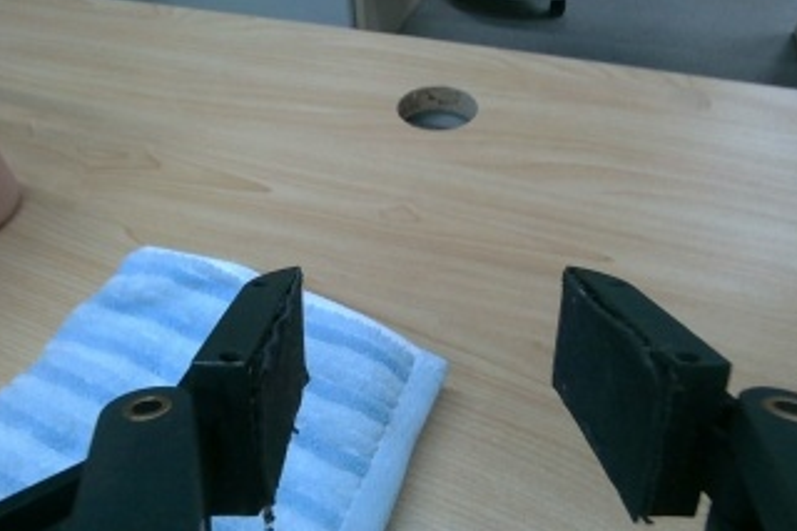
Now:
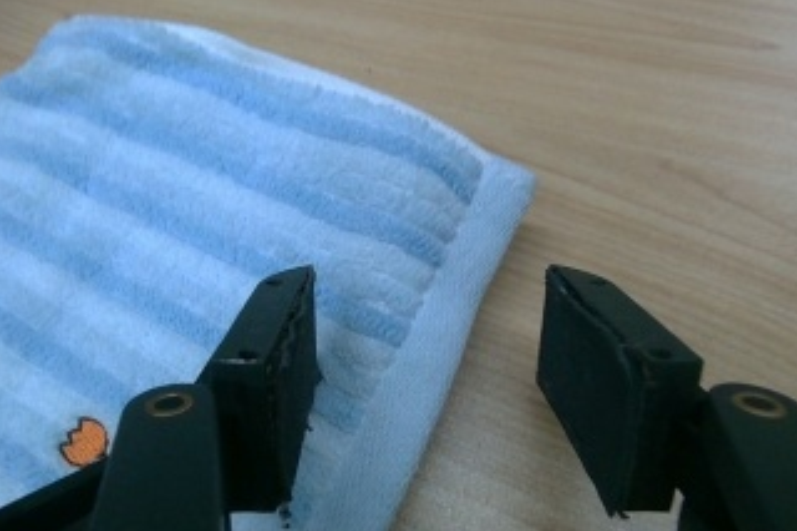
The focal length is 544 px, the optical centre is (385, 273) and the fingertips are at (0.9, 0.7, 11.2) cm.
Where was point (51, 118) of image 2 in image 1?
[133, 322]
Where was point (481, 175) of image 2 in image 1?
[414, 363]
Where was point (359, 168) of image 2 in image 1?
[338, 360]
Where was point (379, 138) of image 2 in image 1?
[350, 341]
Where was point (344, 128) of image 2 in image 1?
[328, 333]
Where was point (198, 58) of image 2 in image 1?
[233, 284]
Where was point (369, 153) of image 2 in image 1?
[344, 351]
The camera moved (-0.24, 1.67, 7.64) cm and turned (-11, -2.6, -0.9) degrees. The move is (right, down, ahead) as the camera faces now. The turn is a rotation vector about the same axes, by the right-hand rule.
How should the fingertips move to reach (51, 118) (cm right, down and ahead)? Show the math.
Match in image 1: (133, 322)
Lens distortion: small
Without the rotation = (133, 322) rotated by (11, 2.6, 0.9) degrees = (162, 214)
Parallax in x = 162 - 51 = 111 px
Pixels from centre = 162 - 385 = -223 px
Depth = (focal length * move right - pixels from centre * move ahead) / parallax = (544 * (-0.24) - (-223) * 7.64) / 111 = (-130.56 - (-1703.72)) / 111 = 1573.16 / 111 = 14.2 cm
Right of the camera ~ -8.9 cm
Down from the camera ~ -4.1 cm
Offset = (right, down, depth) - fingertips = (-8.9, -4.1, 14.2) - (0.9, 0.7, 11.2) = (-9.8, -4.8, 3.0) cm
Between the fingers? no
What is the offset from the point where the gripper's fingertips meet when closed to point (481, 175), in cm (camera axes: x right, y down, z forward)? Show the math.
Match in image 1: (414, 363)
Lens distortion: small
Without the rotation = (414, 363) rotated by (11, 2.6, 0.9) degrees = (438, 258)
Parallax in y = 258 - 175 = 83 px
Pixels from centre = 258 - 273 = -15 px
Depth = (focal length * move down - pixels from centre * move ahead) / parallax = (544 * 1.67 - (-15) * 7.64) / 83 = (908.48 - (-114.6)) / 83 = 1023.08 / 83 = 12.3 cm
Right of the camera = (x - centre x) * depth / focal length = (481 - 385) * 12.3 / 544 = 2.2 cm
Down from the camera = (y - centre y) * depth / focal length = (175 - 273) * 12.3 / 544 = -2.2 cm
Offset = (right, down, depth) - fingertips = (2.2, -2.2, 12.3) - (0.9, 0.7, 11.2) = (1.3, -2.9, 1.1) cm
Between the fingers? no
